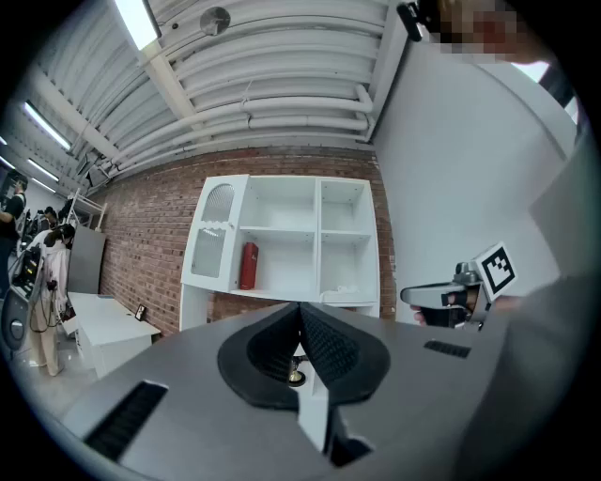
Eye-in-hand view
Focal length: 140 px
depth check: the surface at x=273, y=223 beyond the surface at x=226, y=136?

nope

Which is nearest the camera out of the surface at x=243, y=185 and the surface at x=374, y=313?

the surface at x=374, y=313

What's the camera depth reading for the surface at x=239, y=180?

0.748 meters

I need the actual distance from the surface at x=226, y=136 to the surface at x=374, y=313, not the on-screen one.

1.793 meters

